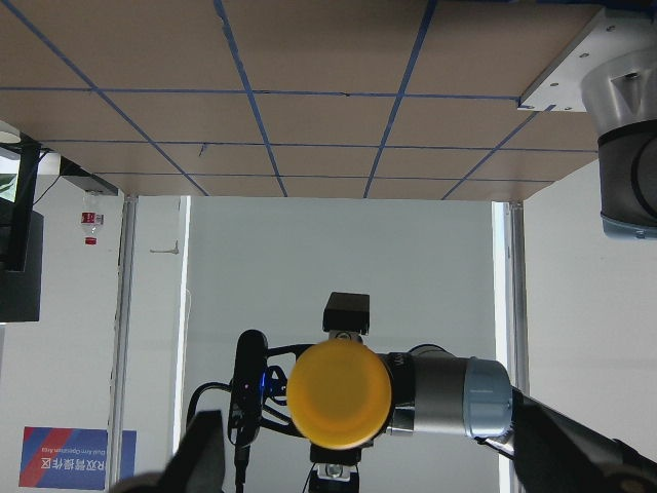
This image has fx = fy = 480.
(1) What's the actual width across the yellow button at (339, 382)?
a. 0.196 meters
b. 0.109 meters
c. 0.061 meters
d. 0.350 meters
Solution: c. 0.061 meters
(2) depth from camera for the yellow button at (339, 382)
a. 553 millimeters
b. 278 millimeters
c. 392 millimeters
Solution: b. 278 millimeters
